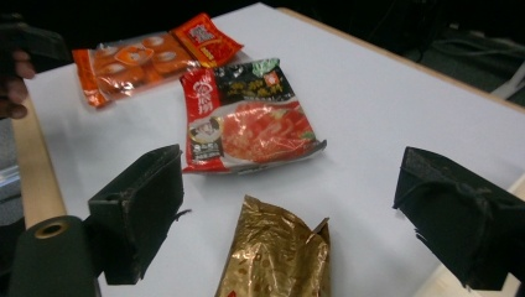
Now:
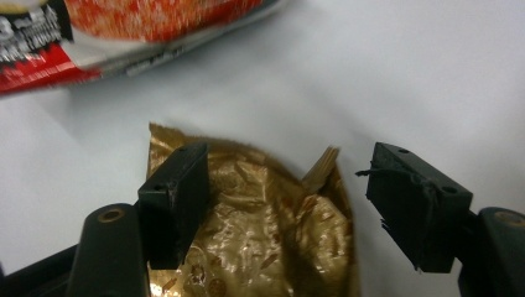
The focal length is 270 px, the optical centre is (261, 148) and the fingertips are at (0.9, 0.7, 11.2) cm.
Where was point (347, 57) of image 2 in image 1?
[344, 184]
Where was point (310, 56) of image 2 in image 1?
[324, 181]
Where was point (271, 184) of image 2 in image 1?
[296, 229]
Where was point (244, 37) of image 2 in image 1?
[293, 168]
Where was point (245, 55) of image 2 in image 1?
[292, 176]
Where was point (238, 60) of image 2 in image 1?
[288, 177]
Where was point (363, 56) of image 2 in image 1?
[352, 185]
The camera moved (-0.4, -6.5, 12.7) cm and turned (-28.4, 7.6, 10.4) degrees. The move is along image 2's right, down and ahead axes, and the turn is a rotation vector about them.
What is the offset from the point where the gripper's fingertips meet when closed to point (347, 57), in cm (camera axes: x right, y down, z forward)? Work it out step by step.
Same point in image 1: (344, 184)
Lens distortion: small
Without the rotation = (344, 184) rotated by (28.4, -7.6, -10.4) degrees = (303, 34)
Parallax in x = 303 - 347 = -44 px
Pixels from centre = 303 - 261 = 42 px
Depth = (focal length * move right - pixels from centre * move ahead) / parallax = (270 * (-0.4) - 42 * 12.7) / (-44) = (-108 - 533.4) / (-44) = -641.4 / (-44) = 14.6 cm
Right of the camera = (x - centre x) * depth / focal length = (347 - 261) * 14.6 / 270 = 4.7 cm
Down from the camera = (y - centre y) * depth / focal length = (57 - 148) * 14.6 / 270 = -4.9 cm
From the fingertips = (right, down, depth) - fingertips = (4.7, -4.9, 14.6) - (0.9, 0.7, 11.2) = (3.8, -5.6, 3.4) cm
If I closed now, would that point be between the fingertips? no
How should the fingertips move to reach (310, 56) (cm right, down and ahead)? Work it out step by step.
Same point in image 1: (324, 181)
Lens distortion: small
Without the rotation = (324, 181) rotated by (28.4, -7.6, -10.4) degrees = (282, 34)
Parallax in x = 282 - 310 = -28 px
Pixels from centre = 282 - 261 = 21 px
Depth = (focal length * move right - pixels from centre * move ahead) / parallax = (270 * (-0.4) - 21 * 12.7) / (-28) = (-108 - 266.7) / (-28) = -374.7 / (-28) = 13.4 cm
Right of the camera = (x - centre x) * depth / focal length = (310 - 261) * 13.4 / 270 = 2.4 cm
Down from the camera = (y - centre y) * depth / focal length = (56 - 148) * 13.4 / 270 = -4.6 cm
From the fingertips = (right, down, depth) - fingertips = (2.4, -4.6, 13.4) - (0.9, 0.7, 11.2) = (1.5, -5.3, 2.2) cm
If I closed now, would that point be between the fingertips? no
